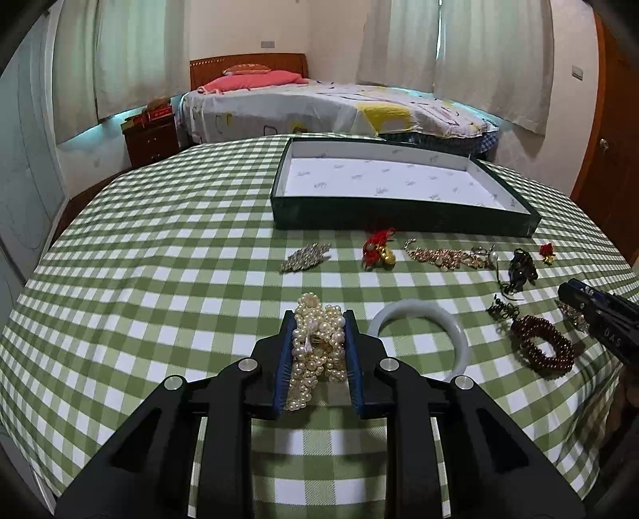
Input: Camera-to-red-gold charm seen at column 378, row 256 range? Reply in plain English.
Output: Looks like 19.3 cm.
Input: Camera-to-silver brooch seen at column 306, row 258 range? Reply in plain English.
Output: Looks like 19.6 cm.
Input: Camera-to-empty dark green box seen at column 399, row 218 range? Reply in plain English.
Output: Looks like 22.2 cm.
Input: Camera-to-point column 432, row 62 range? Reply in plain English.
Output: Looks like 128.3 cm.
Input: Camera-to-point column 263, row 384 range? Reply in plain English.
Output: Looks like 6.8 cm.
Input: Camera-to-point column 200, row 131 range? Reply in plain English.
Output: Looks like 141.6 cm.
